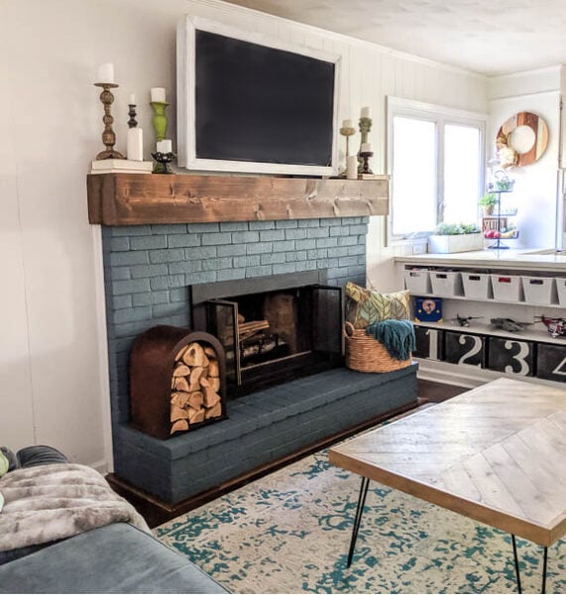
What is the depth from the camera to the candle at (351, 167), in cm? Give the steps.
Edge pixels: (352, 155), (351, 179)
True size across the view ≈ 15.0 cm
Size in the image = sqrt((352 - 351)^2 + (179 - 155)^2) = 24 px
Focal length ≈ 640 px
Depth = focal length * true size / size in the image = 640 * 15.0 / 24 = 400.0 cm
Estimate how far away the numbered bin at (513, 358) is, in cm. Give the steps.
Edge pixels: (486, 356), (533, 356)
True size across the view ≈ 30.9 cm
Size in the image = 533 - 486 = 47 px
Depth = focal length * true size / size in the image = 640 * 30.9 / 47 = 420.8 cm
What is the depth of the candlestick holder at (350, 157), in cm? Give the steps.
Edge pixels: (347, 119), (349, 179)
True size across the view ≈ 36.7 cm
Size in the image = sqrt((349 - 347)^2 + (179 - 119)^2) = 60 px
Depth = focal length * true size / size in the image = 640 * 36.7 / 60 = 391.5 cm
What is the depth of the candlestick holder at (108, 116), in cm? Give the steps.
Edge pixels: (109, 83), (109, 159)
True size across the view ≈ 33.2 cm
Size in the image = 159 - 83 = 76 px
Depth = focal length * true size / size in the image = 640 * 33.2 / 76 = 279.6 cm
